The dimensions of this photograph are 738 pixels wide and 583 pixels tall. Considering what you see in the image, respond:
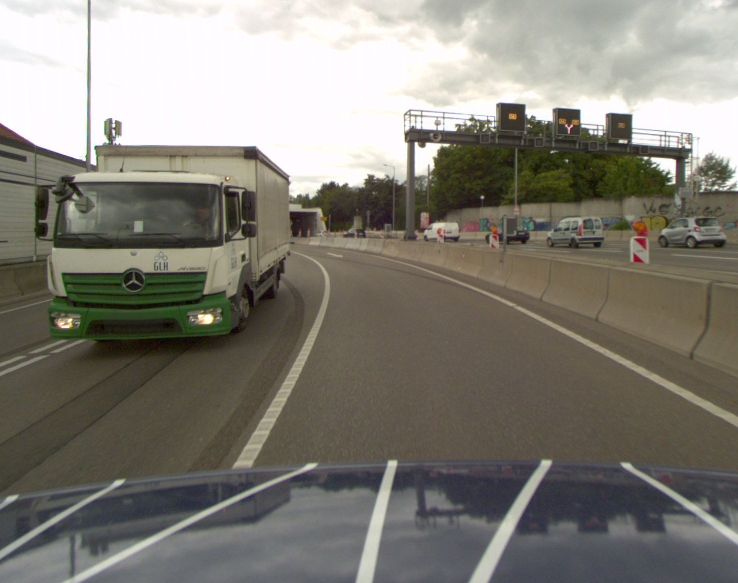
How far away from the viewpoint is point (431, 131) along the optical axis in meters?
22.5

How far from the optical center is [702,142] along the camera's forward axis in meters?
26.4

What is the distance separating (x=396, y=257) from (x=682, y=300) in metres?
18.6

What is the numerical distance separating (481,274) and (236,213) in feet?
25.1

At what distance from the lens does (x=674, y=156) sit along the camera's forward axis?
25721 millimetres

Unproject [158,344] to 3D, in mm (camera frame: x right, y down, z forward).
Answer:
(-2703, 646, 6183)

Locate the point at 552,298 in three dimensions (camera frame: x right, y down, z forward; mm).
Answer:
(3436, 110, 8404)

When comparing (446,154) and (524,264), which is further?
(446,154)

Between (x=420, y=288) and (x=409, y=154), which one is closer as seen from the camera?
(x=420, y=288)

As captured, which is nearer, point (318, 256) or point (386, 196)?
point (318, 256)

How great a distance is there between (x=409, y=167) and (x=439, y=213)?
49.2 metres

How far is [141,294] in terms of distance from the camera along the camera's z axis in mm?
6049

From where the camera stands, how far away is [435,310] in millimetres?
9161

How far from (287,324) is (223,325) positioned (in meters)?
2.23

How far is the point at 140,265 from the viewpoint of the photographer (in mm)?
5999

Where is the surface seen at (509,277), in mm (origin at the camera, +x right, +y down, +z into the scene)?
(3366, -335, 10765)

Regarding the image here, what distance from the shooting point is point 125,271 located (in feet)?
19.7

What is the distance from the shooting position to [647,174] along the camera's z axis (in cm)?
4315

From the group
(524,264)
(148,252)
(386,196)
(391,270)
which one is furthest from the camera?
(386,196)

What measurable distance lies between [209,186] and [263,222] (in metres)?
2.09

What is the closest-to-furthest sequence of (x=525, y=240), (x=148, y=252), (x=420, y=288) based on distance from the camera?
(x=148, y=252)
(x=420, y=288)
(x=525, y=240)

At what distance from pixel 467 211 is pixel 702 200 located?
3274 centimetres

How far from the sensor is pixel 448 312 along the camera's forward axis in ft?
28.9
